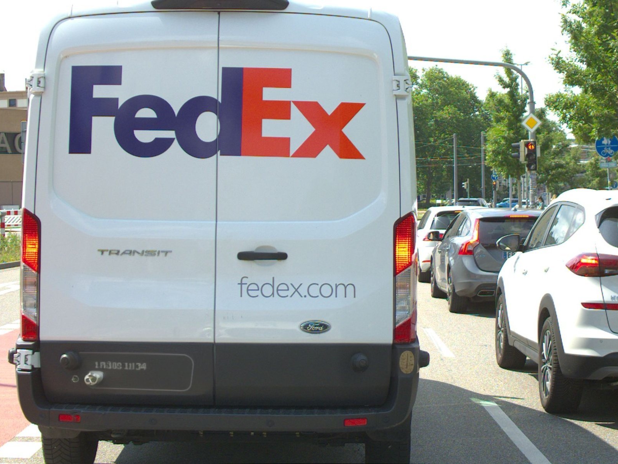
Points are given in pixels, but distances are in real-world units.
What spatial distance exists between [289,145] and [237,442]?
1.84m

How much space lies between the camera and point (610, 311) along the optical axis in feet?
29.3

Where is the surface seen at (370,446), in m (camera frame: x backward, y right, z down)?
(-7.07, 0.33, 1.14)

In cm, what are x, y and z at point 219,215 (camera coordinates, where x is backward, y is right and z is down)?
(-624, -42, -8)

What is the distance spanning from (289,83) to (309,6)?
1.26ft

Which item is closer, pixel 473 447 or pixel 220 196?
pixel 220 196

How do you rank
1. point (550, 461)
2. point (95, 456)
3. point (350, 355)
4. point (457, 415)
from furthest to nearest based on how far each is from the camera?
1. point (457, 415)
2. point (550, 461)
3. point (95, 456)
4. point (350, 355)

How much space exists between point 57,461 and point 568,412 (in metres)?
4.05

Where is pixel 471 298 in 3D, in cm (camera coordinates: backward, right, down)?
(-1824, 224, 91)

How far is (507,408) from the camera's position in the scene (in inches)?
397

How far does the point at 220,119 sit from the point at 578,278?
3.85 metres

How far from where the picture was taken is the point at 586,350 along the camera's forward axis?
8978 millimetres

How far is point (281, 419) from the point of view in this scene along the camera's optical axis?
20.4 feet

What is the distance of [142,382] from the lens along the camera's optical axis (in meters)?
6.30

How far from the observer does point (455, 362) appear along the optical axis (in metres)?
12.9

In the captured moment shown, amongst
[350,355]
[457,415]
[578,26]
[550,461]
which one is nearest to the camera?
[350,355]

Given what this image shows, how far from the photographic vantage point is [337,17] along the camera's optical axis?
6373mm

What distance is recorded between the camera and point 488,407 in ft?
33.3

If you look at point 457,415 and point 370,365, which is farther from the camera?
point 457,415

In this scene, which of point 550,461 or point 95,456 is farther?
point 550,461

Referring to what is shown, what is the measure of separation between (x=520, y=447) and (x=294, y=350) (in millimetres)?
2750

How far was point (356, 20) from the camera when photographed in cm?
636

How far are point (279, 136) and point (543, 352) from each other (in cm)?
500
